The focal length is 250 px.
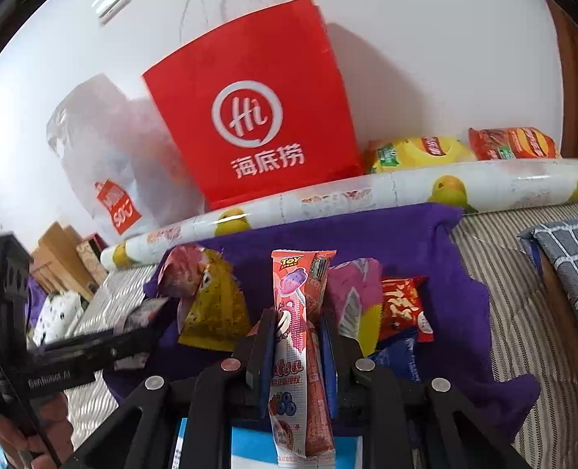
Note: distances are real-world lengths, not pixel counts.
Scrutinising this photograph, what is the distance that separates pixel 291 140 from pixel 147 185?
8.71 inches

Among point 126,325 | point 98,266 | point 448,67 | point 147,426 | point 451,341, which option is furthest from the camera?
point 98,266

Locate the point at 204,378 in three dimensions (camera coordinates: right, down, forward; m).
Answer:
(-0.028, 0.046, 0.067)

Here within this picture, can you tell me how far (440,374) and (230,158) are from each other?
31.6 cm

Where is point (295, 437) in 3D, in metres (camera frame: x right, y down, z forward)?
(0.002, 0.074, 0.069)

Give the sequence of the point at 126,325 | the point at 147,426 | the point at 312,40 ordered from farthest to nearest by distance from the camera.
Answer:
the point at 312,40 > the point at 126,325 > the point at 147,426

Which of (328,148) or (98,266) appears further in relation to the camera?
(98,266)

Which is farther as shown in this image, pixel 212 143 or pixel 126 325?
pixel 212 143

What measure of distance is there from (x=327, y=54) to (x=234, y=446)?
0.322 meters

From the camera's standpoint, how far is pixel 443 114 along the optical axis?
0.311m

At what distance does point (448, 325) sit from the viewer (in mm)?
142

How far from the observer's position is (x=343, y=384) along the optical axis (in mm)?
66

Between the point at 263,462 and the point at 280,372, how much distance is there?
0.054m

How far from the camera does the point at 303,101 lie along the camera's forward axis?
24.4 cm

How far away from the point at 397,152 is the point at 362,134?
0.087m

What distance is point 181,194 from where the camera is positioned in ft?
1.189

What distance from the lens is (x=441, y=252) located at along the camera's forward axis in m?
0.183

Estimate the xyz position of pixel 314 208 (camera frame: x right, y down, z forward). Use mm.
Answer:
(27, -28, 263)

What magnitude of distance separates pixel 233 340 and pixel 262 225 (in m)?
0.135

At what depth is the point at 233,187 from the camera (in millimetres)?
337

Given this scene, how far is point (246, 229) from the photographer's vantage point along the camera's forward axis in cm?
28.9

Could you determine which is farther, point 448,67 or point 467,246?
point 448,67

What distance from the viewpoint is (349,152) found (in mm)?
277
